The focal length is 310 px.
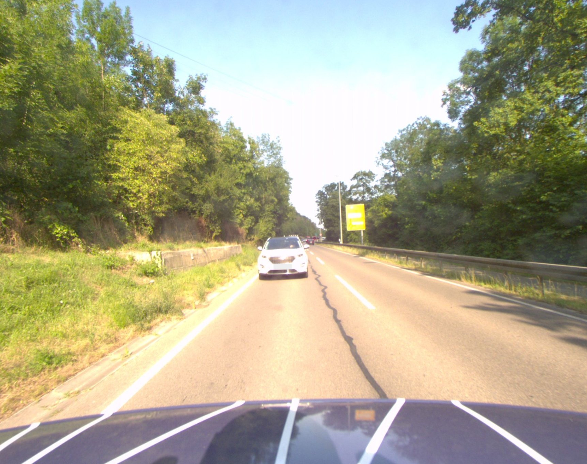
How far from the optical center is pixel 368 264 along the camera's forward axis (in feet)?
58.3

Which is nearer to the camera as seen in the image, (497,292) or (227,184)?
(497,292)

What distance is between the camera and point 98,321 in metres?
5.60

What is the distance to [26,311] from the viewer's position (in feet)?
18.2

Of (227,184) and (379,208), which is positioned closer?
(227,184)

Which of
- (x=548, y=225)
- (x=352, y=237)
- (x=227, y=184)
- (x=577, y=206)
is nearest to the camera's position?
(x=577, y=206)

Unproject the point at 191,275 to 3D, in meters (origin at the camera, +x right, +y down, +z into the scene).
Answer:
(-4.16, 1.81, 12.74)

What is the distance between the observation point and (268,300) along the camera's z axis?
8443 millimetres

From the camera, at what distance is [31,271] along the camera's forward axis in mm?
7065

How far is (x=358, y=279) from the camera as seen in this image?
1193 cm

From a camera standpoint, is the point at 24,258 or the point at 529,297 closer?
the point at 529,297

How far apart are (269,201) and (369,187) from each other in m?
28.9

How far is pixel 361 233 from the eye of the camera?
54.6 m

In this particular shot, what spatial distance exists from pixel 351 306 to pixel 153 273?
663cm

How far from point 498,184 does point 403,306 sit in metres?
9.22

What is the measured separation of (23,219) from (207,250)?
842 centimetres

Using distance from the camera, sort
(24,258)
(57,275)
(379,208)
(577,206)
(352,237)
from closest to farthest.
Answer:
(57,275) → (24,258) → (577,206) → (379,208) → (352,237)

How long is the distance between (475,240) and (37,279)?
17986 millimetres

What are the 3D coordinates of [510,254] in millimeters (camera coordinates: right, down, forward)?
(9142, 934, 12964)

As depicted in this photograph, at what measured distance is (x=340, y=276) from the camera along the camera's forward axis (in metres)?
12.7

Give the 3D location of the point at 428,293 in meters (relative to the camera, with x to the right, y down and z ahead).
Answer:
(3.84, 1.75, 8.77)

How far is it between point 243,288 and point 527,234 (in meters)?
12.6

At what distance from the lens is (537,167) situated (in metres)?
11.6
